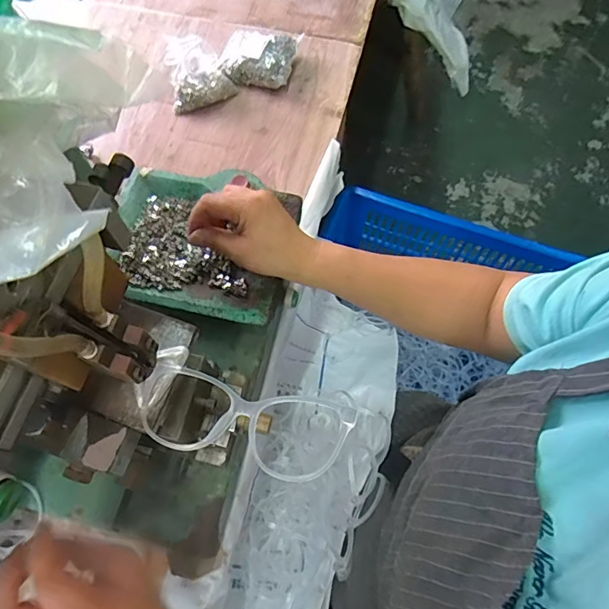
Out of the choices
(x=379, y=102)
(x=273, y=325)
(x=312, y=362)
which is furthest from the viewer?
(x=379, y=102)

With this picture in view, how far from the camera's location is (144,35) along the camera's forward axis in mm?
686

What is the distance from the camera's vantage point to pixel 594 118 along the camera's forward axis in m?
1.69

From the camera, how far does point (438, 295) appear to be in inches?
17.00

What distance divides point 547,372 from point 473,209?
128.9 centimetres

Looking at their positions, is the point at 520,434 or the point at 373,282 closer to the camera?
the point at 520,434

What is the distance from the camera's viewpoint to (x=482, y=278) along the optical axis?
435 mm

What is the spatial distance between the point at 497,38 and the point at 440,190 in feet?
2.49

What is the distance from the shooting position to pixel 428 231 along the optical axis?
1027 mm

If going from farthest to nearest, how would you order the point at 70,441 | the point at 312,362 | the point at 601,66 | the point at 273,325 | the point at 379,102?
1. the point at 601,66
2. the point at 379,102
3. the point at 312,362
4. the point at 273,325
5. the point at 70,441

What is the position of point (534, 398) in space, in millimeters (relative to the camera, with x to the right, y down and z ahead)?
(139, 57, 286)

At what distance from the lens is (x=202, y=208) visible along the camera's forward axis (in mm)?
408

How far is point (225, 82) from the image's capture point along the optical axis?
618 millimetres

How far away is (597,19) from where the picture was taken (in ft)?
6.19

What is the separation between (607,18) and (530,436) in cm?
225.7

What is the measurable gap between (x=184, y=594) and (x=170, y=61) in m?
0.61

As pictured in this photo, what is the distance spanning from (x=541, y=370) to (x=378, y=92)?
1335 mm

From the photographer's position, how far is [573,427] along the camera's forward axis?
0.841 feet

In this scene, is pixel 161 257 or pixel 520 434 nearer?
pixel 520 434

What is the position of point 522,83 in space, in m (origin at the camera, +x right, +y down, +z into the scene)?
(0.782, -0.793, 1.760)

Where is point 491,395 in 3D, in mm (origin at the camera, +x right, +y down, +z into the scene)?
(131, 64, 331)

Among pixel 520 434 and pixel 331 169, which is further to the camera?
pixel 331 169

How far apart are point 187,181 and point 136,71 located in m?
0.37
